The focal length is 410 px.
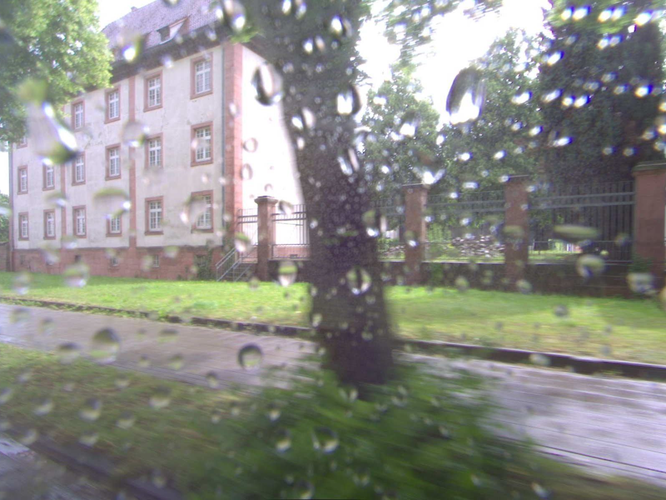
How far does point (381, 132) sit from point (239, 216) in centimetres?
1782

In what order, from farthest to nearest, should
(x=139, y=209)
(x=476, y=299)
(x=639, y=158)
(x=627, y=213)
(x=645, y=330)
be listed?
(x=139, y=209) → (x=627, y=213) → (x=639, y=158) → (x=476, y=299) → (x=645, y=330)

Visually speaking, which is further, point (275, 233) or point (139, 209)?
point (139, 209)

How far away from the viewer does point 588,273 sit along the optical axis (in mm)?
12479

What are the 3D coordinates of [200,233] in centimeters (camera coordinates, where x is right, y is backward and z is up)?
(-677, -2058, 80)

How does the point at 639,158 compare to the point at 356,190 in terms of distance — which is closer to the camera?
the point at 356,190

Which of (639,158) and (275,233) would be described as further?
(275,233)

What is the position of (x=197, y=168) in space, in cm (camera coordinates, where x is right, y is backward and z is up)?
(-692, -2068, 398)

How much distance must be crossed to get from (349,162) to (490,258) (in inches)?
564

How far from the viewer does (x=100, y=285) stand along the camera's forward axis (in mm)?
14851

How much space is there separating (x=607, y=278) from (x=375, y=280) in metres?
12.5

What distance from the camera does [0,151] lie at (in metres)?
12.1

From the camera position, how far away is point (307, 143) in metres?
2.51

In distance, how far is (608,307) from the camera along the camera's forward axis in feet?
30.1

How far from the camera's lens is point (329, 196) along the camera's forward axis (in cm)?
247

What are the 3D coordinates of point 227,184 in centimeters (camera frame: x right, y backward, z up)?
(-515, -1966, 304)

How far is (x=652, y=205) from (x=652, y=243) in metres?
1.00

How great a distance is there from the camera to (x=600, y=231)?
13364 mm

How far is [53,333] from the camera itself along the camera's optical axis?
282 inches

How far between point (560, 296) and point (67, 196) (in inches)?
1135

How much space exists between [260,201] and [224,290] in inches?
271

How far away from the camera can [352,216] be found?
2448 mm

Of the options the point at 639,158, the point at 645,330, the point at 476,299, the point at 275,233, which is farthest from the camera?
the point at 275,233
